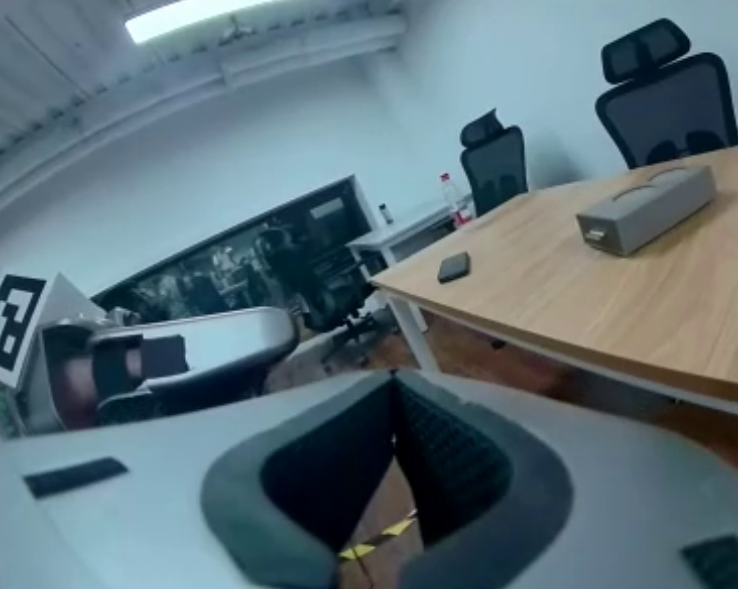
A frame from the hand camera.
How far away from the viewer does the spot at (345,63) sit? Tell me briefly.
Measured from the camera, the spot at (345,63) is 8.5 ft away.
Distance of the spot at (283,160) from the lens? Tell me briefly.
The spot at (283,160) lies at roughly 8.9 ft from the camera.
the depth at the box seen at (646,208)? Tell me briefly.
Looking through the camera, the box seen at (646,208) is about 1.1 ft away.
